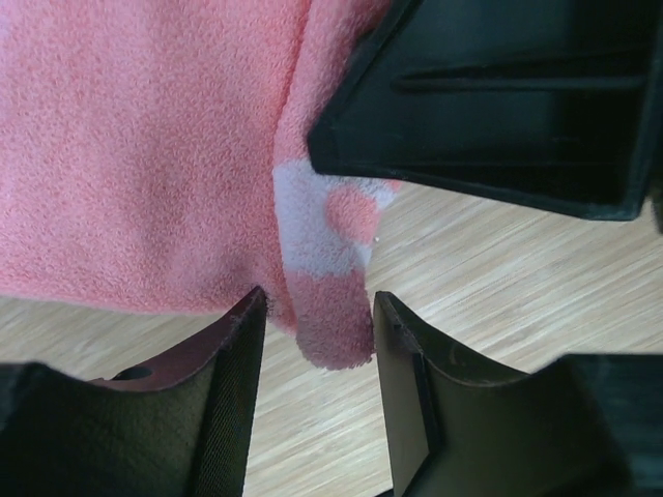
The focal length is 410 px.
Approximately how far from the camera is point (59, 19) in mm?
103

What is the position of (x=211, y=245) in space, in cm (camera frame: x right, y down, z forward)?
(-4.0, -0.2, 13.4)

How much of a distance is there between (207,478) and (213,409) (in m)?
0.01

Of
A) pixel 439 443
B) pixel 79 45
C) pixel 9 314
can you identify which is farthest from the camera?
pixel 9 314

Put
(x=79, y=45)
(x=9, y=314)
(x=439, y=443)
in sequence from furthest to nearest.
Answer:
1. (x=9, y=314)
2. (x=79, y=45)
3. (x=439, y=443)

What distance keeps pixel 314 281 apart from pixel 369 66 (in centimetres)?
6.2

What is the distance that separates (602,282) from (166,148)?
0.19 m

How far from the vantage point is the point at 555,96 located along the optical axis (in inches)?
2.87

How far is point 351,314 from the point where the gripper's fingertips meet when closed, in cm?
2.5

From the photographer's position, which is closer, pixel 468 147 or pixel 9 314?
pixel 468 147

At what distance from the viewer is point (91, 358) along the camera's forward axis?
0.17m

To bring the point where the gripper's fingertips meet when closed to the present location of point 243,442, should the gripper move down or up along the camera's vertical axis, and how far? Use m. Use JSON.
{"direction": "down", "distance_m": 0.034}

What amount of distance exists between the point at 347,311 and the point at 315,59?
0.238 ft

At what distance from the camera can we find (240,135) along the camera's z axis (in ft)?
0.40

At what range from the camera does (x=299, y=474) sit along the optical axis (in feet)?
0.71

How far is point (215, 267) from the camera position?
13.7 centimetres

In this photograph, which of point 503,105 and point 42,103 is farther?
point 42,103

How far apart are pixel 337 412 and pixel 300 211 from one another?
0.12 meters

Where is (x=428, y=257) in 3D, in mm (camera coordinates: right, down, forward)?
(39, 3, 166)

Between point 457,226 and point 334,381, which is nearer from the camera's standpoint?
point 457,226

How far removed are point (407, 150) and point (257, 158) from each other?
0.05 metres

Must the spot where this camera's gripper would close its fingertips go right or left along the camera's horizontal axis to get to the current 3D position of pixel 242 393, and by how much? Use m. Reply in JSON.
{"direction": "left", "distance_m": 0.020}

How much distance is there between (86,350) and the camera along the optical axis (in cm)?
16.7

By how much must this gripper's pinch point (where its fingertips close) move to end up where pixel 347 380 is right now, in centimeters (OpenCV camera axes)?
(1.0, 4.3, 4.2)

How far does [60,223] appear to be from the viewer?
126 mm

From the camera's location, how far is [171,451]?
5.9 cm

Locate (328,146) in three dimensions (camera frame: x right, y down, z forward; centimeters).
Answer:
(-0.1, -2.8, 11.0)
